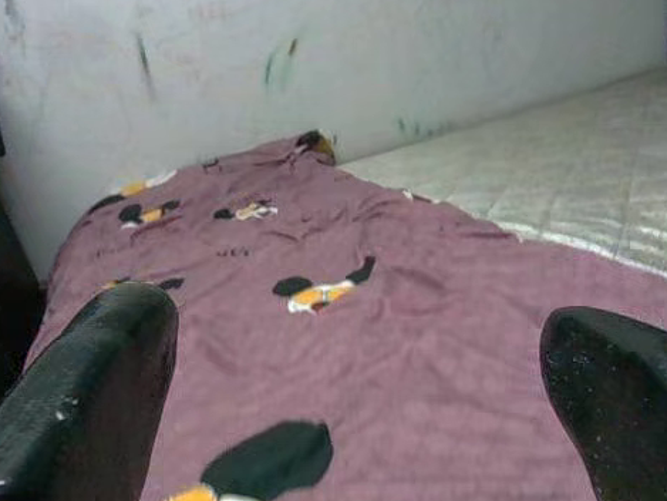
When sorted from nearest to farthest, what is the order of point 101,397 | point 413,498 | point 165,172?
point 101,397
point 413,498
point 165,172

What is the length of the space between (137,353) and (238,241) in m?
0.896

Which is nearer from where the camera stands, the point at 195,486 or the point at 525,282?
the point at 195,486

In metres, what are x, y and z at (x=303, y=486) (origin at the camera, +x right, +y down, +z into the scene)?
(-0.021, 0.162, 0.391)

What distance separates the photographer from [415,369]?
49.5 cm

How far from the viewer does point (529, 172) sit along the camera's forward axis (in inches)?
41.87

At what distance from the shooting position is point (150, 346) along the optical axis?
0.086 metres

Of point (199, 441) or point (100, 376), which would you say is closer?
point (100, 376)

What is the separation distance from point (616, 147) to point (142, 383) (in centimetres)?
116.5

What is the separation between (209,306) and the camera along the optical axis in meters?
0.756

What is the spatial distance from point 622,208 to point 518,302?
336 millimetres

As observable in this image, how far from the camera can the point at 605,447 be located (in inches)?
3.24

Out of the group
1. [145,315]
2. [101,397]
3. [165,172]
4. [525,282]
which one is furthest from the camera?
[165,172]

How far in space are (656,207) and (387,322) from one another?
43.2 cm

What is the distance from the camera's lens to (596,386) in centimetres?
8.4

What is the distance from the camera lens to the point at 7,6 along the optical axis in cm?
124.8

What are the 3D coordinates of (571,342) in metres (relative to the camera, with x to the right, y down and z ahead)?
(0.038, 0.015, 0.093)

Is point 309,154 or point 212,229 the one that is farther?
point 309,154

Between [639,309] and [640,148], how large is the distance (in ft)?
2.166

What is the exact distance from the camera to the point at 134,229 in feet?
3.773

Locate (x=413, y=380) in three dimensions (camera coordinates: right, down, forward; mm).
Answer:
(66, 109, 480)

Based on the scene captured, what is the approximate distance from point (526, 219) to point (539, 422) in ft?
1.601

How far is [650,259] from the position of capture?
2.099 feet
